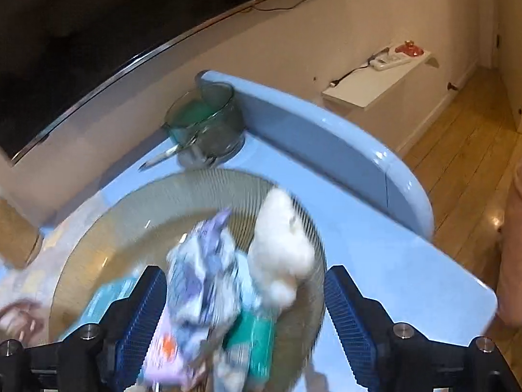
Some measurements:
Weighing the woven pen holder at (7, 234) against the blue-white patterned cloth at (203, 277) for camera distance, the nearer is the blue-white patterned cloth.
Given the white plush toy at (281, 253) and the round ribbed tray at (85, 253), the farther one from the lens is the round ribbed tray.
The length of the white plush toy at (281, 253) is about 3 inches.
